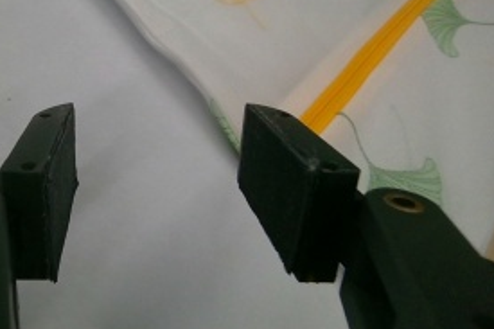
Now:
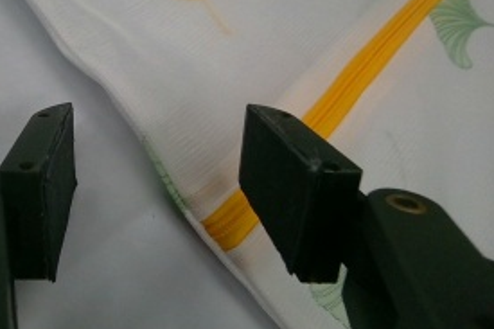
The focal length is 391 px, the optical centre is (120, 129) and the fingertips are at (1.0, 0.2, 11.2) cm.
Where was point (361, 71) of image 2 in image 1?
[368, 58]
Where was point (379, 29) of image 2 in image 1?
[381, 27]
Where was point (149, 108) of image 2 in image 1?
[216, 84]
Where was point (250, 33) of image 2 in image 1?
[281, 29]
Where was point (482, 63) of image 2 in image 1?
[467, 53]
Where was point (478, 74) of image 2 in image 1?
[465, 61]
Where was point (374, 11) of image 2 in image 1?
[375, 13]
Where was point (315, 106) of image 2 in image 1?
[331, 85]
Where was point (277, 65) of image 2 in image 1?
[303, 53]
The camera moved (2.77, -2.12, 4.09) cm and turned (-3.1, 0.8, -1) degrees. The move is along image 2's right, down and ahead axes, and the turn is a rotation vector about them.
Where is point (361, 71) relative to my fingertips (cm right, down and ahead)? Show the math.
In image 1: (368, 58)
Lens distortion: small
Without the rotation = (368, 58) rotated by (3.1, -0.8, 1) degrees = (364, 41)
Shift in y = 41 - 71 = -30 px
Pixels from centre = 41 - 129 = -88 px
Depth = (focal length * move down - pixels from centre * move ahead) / shift = (391 * (-2.12) - (-88) * 4.09) / (-30) = (-828.92 - (-359.92)) / (-30) = -469 / (-30) = 15.6 cm
Right of the camera = (x - centre x) * depth / focal length = (361 - 120) * 15.6 / 391 = 9.6 cm
Down from the camera = (y - centre y) * depth / focal length = (71 - 129) * 15.6 / 391 = -2.3 cm
From the fingertips = (right, down, depth) - fingertips = (9.6, -2.3, 15.6) - (1.0, 0.2, 11.2) = (8.6, -2.5, 4.4) cm
Between the fingers? no
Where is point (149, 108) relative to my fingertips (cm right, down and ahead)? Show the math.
In image 1: (216, 84)
Lens distortion: small
Without the rotation = (216, 84) rotated by (3.1, -0.8, 1) degrees = (212, 64)
Shift in x = 212 - 149 = 63 px
Pixels from centre = 212 - 120 = 92 px
Depth = (focal length * move right - pixels from centre * move ahead) / shift = (391 * 2.77 - 92 * 4.09) / 63 = (1083.07 - 376.28) / 63 = 706.79 / 63 = 11.2 cm
Right of the camera = (x - centre x) * depth / focal length = (149 - 120) * 11.2 / 391 = 0.8 cm
Down from the camera = (y - centre y) * depth / focal length = (108 - 129) * 11.2 / 391 = -0.6 cm
From the fingertips = (right, down, depth) - fingertips = (0.8, -0.6, 11.2) - (1.0, 0.2, 11.2) = (-0.2, -0.8, 0.0) cm
Between the fingers? yes
